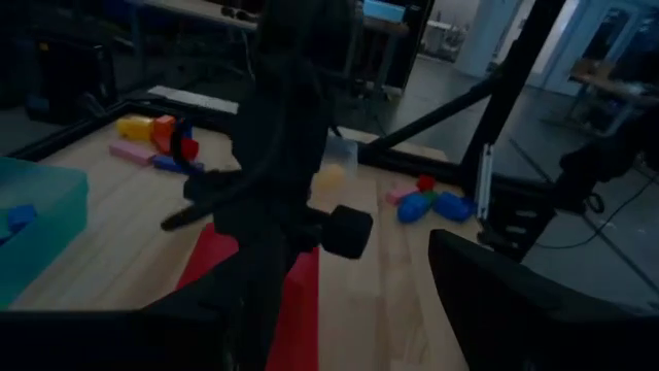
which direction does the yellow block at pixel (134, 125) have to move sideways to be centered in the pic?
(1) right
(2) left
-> (1) right
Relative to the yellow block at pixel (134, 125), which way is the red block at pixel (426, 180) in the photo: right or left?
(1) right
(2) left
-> (1) right
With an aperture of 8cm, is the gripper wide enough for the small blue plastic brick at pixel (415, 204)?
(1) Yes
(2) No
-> (1) Yes
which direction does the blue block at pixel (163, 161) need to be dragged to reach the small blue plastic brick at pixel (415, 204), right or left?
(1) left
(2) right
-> (2) right
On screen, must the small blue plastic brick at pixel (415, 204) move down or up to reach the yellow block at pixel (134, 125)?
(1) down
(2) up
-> (2) up
